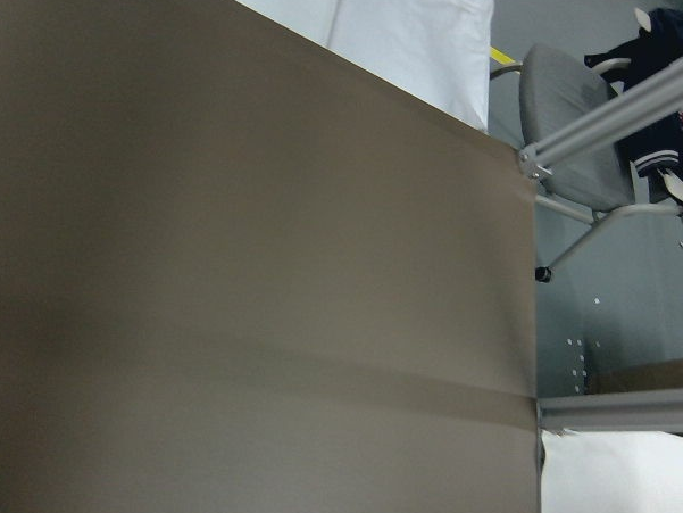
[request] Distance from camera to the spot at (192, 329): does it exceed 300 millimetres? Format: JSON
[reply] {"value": true}
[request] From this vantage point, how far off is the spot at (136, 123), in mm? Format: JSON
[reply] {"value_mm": 426}
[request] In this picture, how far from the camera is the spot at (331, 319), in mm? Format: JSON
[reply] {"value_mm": 461}
